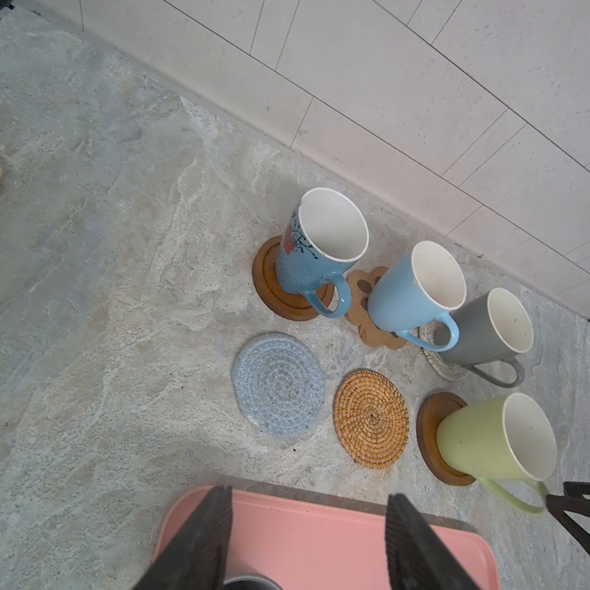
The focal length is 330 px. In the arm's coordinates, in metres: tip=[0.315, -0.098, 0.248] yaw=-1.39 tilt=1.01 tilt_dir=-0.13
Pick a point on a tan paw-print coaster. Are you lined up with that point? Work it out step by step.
Tan paw-print coaster: at (379, 338)
Where the gripper would land if lowered straight down: (183, 500)
Offset right in the image: about 0.223 m
Offset up in the image: about 0.177 m
Image right, in the arm's axes = (cos(yaw), sin(yaw)) = (cos(-1.39), sin(-1.39)) = (0.180, -0.984)
Image up, in the arm's axes = (-sin(yaw), cos(yaw)) = (0.984, 0.180)
Move = offset right * image right + offset up * image up = 0.223 * (0.180, -0.984) + 0.177 * (0.984, 0.180) = (0.214, -0.188) m
Target = tip + move = (0.315, -0.098) + (0.214, -0.188) = (0.529, -0.286) m
Length of the move = sqrt(0.214^2 + (-0.188)^2) = 0.285 m
Lined up (within 0.02 m)? 0.285 >= 0.02, so no
